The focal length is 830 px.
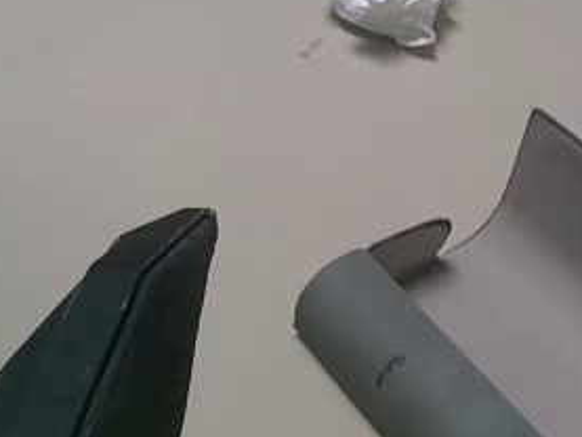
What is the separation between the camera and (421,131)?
1.006ft

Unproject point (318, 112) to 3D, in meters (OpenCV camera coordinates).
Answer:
(0.010, -0.039, 0.306)

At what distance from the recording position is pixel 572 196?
0.801 feet

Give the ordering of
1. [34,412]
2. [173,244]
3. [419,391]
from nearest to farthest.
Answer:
[34,412]
[173,244]
[419,391]

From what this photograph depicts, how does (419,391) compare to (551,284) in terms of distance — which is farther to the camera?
(551,284)

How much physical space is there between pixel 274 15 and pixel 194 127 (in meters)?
0.080

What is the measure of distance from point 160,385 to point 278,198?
0.563 ft

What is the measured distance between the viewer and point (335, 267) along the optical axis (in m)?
0.223

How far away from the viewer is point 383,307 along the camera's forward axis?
0.215 m

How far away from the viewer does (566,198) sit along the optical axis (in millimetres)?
246

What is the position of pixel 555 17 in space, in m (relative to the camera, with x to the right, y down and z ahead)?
(0.124, -0.094, 0.378)

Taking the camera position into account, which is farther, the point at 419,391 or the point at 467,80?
the point at 467,80

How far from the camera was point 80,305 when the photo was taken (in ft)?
0.314

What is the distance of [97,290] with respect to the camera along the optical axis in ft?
0.322

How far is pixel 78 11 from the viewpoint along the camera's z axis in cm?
32.8

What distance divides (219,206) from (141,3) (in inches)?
4.60

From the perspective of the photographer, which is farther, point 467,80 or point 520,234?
point 467,80

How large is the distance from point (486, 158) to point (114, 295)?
22.6 cm

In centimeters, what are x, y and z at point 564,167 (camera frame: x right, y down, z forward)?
(8.1, -1.5, 24.1)

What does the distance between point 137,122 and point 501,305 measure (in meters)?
0.135

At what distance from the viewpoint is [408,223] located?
0.895 feet

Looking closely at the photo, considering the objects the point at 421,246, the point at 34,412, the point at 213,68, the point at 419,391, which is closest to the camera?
the point at 34,412

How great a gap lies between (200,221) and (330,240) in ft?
0.478
